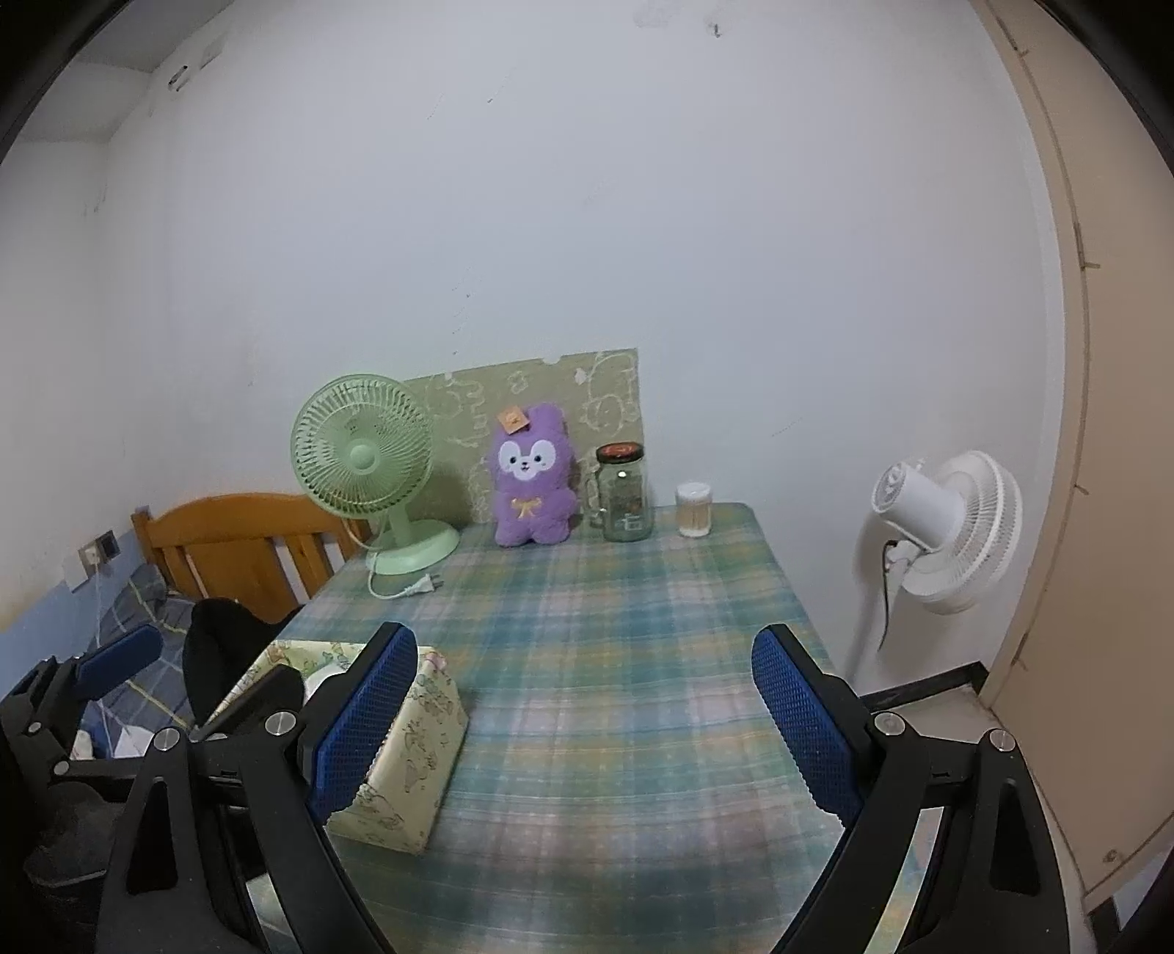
For the white floor fan near (960, 518), the stationary target, which direction must the purple plush toy be moved horizontally in the image?
right
Would the purple plush toy be narrow enough to fit between fingers spread 7.2 centimetres apart? True or false?
False.
Toward which side of the frame must the white floor fan near (960, 518) be moved to get to the green desk fan near (360, 442)? Say left or right.
left
